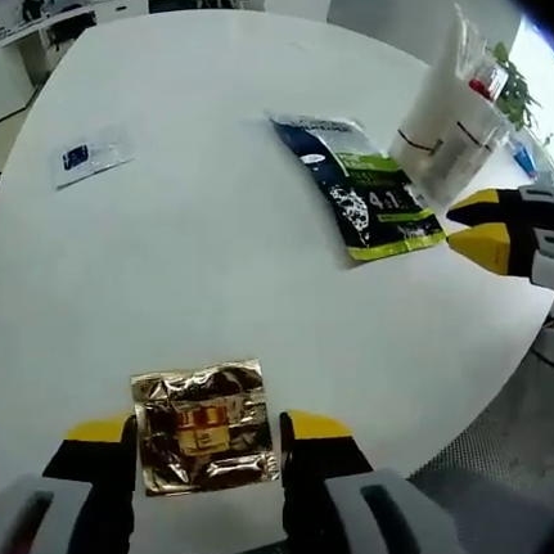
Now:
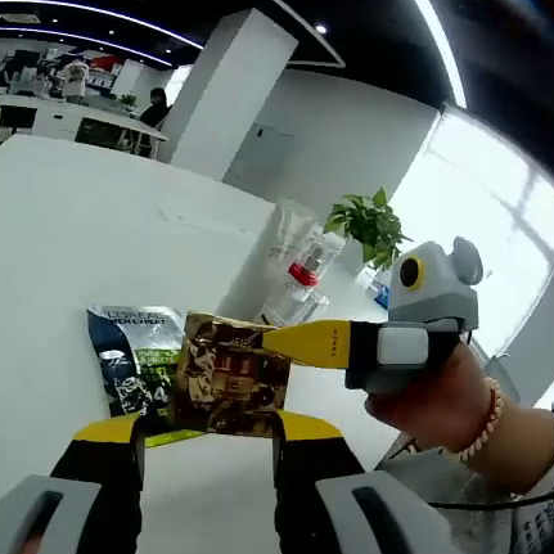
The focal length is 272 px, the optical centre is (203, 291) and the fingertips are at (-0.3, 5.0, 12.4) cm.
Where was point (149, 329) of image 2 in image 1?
[340, 136]
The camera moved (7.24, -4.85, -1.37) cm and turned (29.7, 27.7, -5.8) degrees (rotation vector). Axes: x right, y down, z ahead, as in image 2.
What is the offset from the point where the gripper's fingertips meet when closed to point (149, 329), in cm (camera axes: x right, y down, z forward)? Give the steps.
Match in image 1: (340, 136)
Lens distortion: too large to triangulate
Depth ~ 28.3 cm
Right of the camera = (x - centre x) * depth / focal length = (149 - 203) * 28.3 / 272 = -5.6 cm
Down from the camera = (y - centre y) * depth / focal length = (329 - 291) * 28.3 / 272 = 4.0 cm
Offset = (right, down, depth) - fingertips = (-5.6, 4.0, 28.3) - (-0.3, 5.0, 12.4) = (-5.3, -1.0, 15.9) cm
If I closed now, would that point be between the fingertips? no
